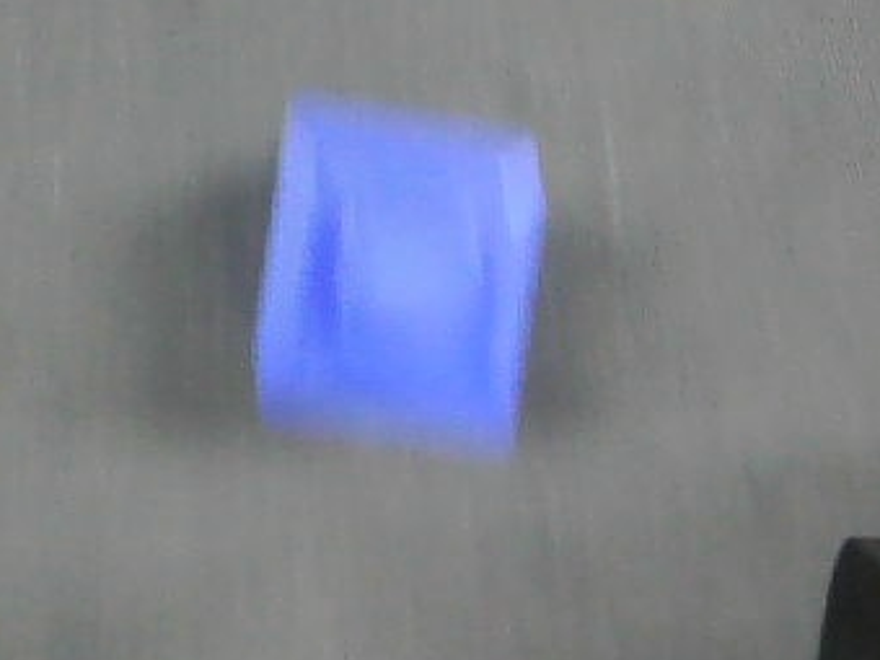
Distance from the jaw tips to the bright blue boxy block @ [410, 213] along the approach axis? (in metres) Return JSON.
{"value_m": 0.10}

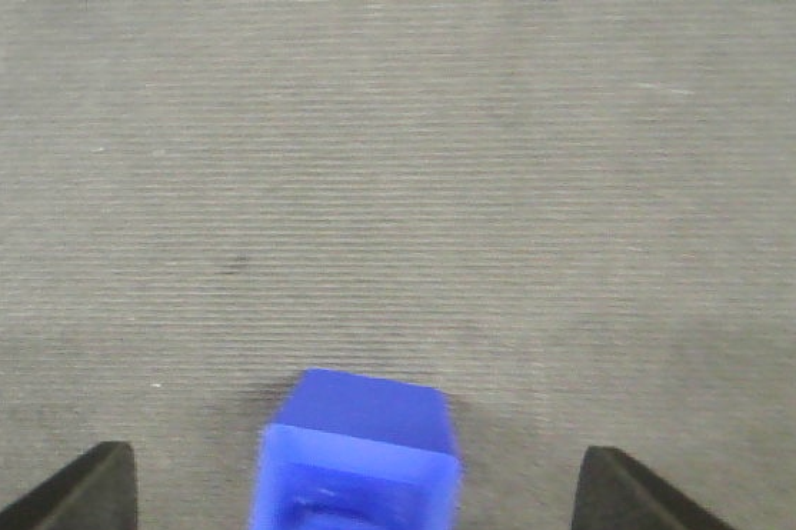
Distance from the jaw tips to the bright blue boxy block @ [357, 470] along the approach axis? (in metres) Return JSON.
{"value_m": 0.03}

